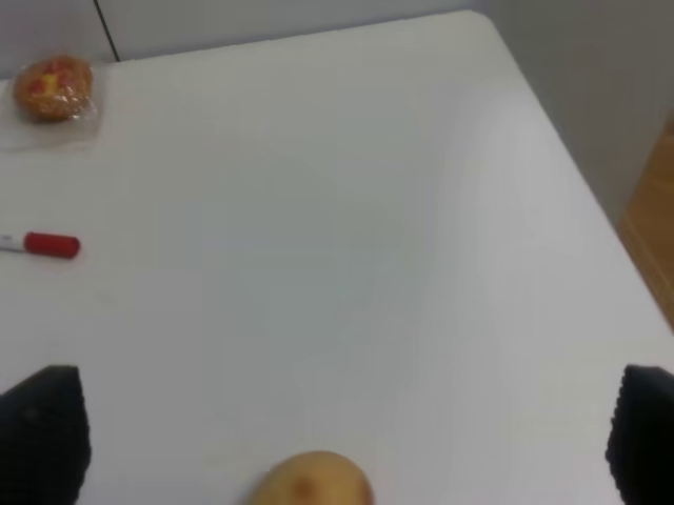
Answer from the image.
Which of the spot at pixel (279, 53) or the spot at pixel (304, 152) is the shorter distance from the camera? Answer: spot at pixel (304, 152)
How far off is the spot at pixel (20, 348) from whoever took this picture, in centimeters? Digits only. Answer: 45.3
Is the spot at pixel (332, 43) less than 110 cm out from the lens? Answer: Yes
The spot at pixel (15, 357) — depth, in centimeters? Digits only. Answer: 44.9
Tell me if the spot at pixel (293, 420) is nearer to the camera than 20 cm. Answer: No
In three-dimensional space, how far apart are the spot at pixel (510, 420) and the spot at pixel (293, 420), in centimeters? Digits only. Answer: 13.8
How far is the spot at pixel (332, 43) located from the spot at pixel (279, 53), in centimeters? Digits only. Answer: 5.6
